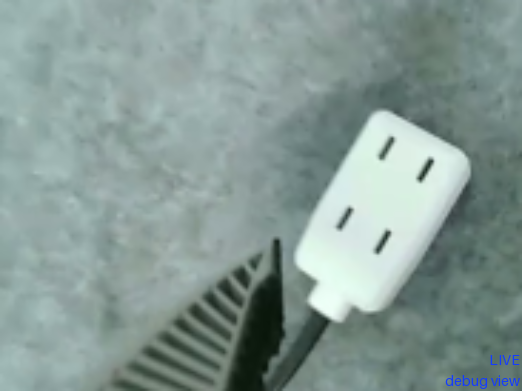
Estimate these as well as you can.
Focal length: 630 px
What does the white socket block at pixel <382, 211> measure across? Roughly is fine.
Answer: Approx. 3 cm.
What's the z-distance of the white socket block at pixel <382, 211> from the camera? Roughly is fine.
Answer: Approx. 17 cm.
